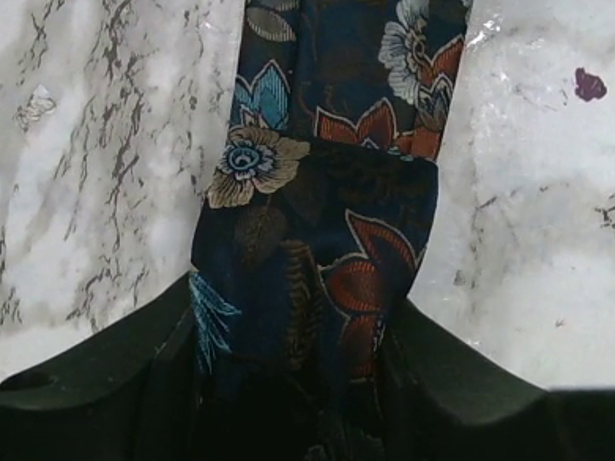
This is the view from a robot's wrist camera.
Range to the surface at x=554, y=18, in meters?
About 0.156m from the camera.
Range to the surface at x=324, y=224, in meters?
About 0.102m from the camera.
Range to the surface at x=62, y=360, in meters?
About 0.086m from the camera.
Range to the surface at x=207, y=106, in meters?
About 0.155m from the camera.
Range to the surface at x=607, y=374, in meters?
About 0.163m from the camera.
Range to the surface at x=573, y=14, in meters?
About 0.156m from the camera.
